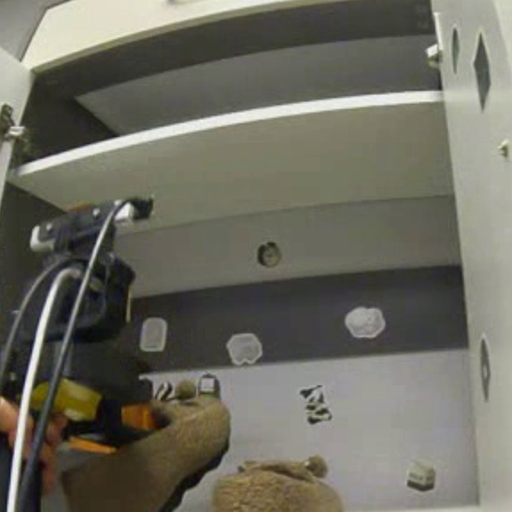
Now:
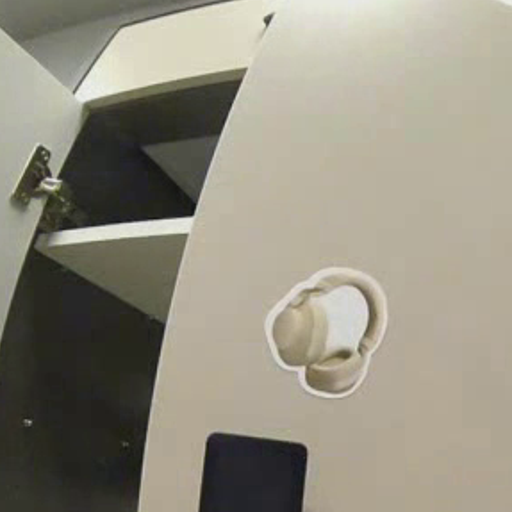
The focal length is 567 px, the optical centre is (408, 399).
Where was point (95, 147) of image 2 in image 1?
[41, 101]
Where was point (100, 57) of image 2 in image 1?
[34, 34]
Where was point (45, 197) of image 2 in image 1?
[13, 140]
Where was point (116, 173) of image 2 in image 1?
[58, 119]
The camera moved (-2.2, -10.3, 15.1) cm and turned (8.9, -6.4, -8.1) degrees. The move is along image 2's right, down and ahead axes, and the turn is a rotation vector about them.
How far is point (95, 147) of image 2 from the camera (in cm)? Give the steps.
Same point in image 1: (41, 101)
Lens distortion: too large to triangulate
Depth ≈ 43.0 cm
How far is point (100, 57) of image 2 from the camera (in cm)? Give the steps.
Same point in image 1: (34, 34)
Lens distortion: too large to triangulate
Depth ≈ 41.5 cm
